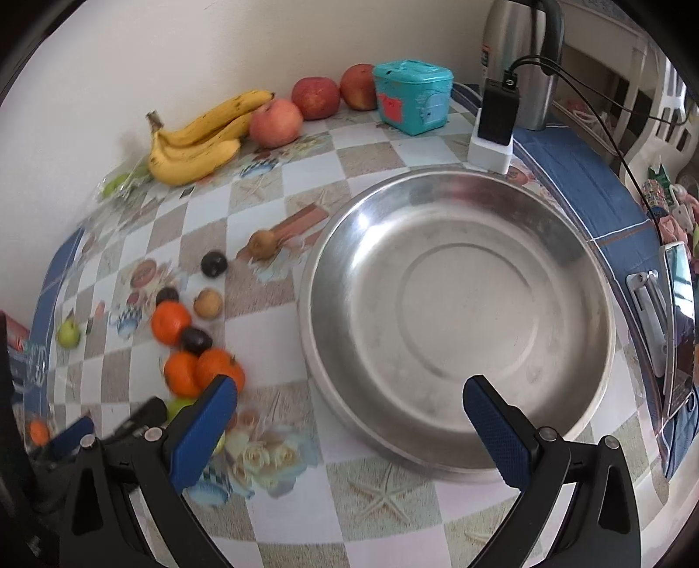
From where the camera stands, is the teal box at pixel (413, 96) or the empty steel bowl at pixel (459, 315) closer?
The empty steel bowl, by the look of it.

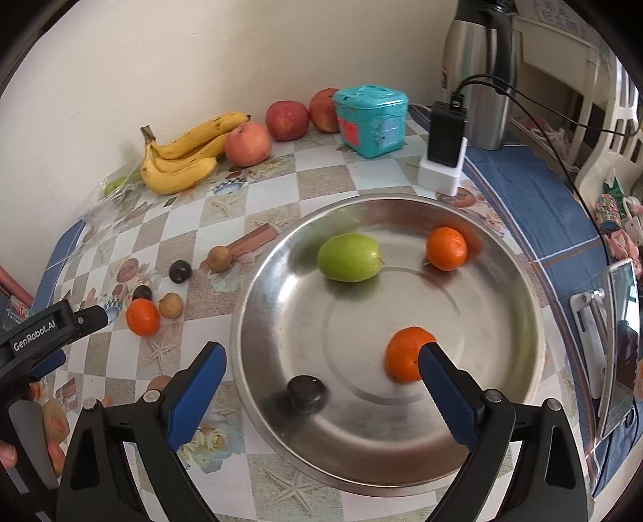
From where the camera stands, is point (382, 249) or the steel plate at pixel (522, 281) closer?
The steel plate at pixel (522, 281), by the look of it.

